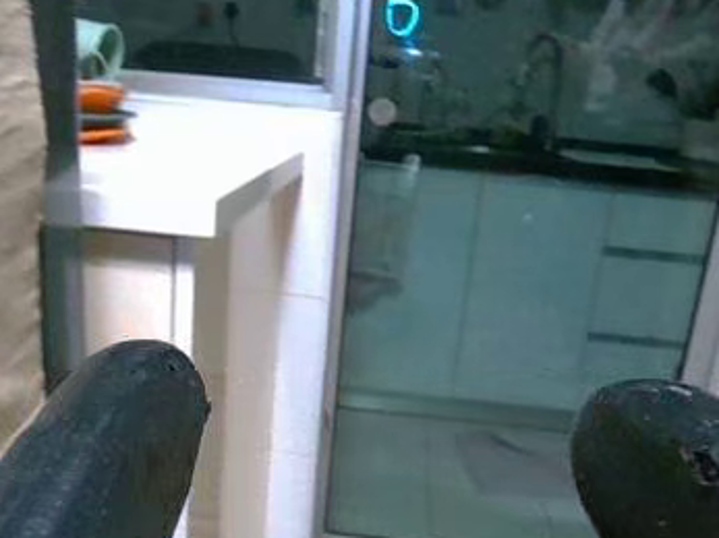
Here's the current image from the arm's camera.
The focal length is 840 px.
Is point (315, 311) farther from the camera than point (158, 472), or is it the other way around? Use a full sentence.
Of point (315, 311) and point (158, 472), the camera is farther from point (315, 311).

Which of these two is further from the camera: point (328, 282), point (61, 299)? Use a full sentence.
Between point (61, 299) and point (328, 282), the one that lies farther from the camera is point (328, 282).

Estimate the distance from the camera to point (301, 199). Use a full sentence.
Point (301, 199) appears at a camera distance of 114.3 cm.

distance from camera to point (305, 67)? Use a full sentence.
The image puts point (305, 67) at a depth of 116.1 cm.

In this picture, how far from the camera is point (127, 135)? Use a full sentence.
Point (127, 135) lies at roughly 103.4 cm from the camera.

